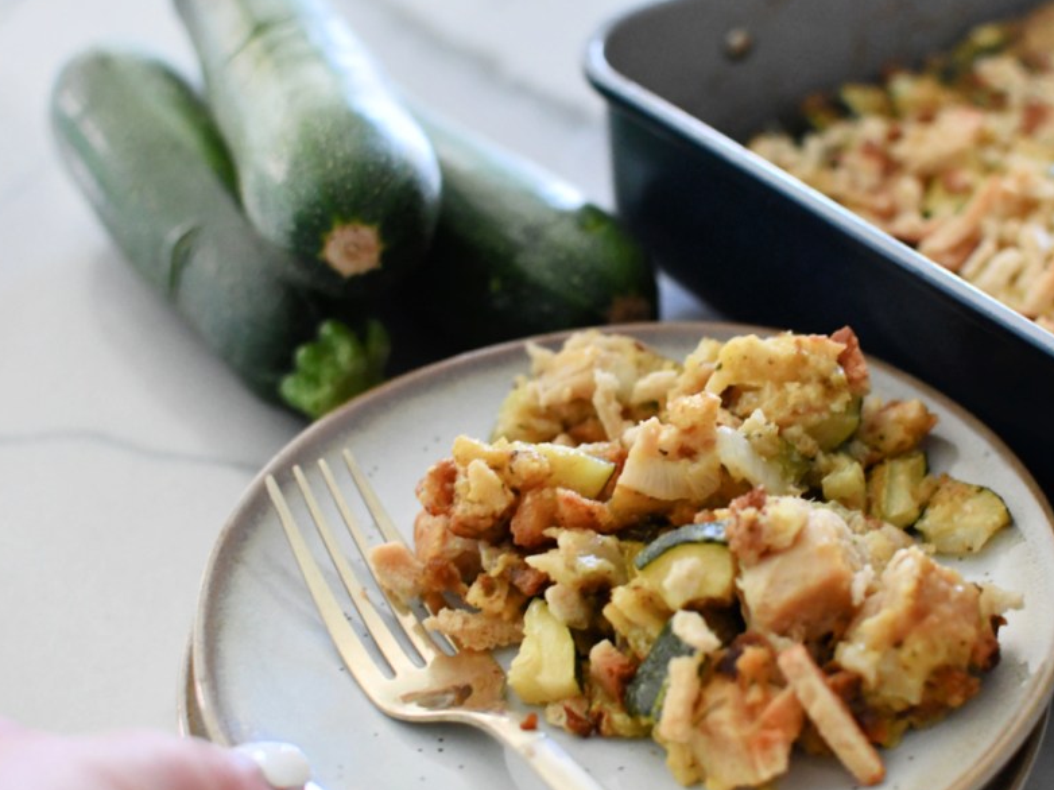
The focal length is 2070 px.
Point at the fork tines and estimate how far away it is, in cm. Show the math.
Pixel: (351, 579)
Edges: (295, 465), (395, 673)
Span in pixels = sqrt((395 - 295)^2 + (673 - 465)^2) = 231 px
True span ≈ 4.6 cm
Distance from the camera = focal length * true span / span in pixels = 2070 * 4.6 / 231 = 41.2 cm
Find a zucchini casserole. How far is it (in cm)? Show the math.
Pixel: (715, 556)
Edges: (422, 500), (1012, 605)
Span in pixels = sqrt((1012 - 422)^2 + (605 - 500)^2) = 599 px
True span ≈ 11.8 cm
Distance from the camera = focal length * true span / span in pixels = 2070 * 11.8 / 599 = 40.8 cm
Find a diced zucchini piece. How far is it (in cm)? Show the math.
Pixel: (543, 659)
Edges: (541, 600), (545, 703)
Span in pixels = sqrt((545 - 541)^2 + (703 - 600)^2) = 103 px
True span ≈ 2.0 cm
Distance from the camera = focal length * true span / span in pixels = 2070 * 2.0 / 103 = 40.2 cm
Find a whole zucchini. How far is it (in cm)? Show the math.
Pixel: (197, 228)
Edges: (70, 62), (332, 405)
Span in pixels = sqrt((332 - 70)^2 + (405 - 62)^2) = 432 px
True span ≈ 11.6 cm
Distance from the camera = focal length * true span / span in pixels = 2070 * 11.6 / 432 = 55.6 cm
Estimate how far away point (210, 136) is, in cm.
58.4
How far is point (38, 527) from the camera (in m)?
0.507
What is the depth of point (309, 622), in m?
0.415
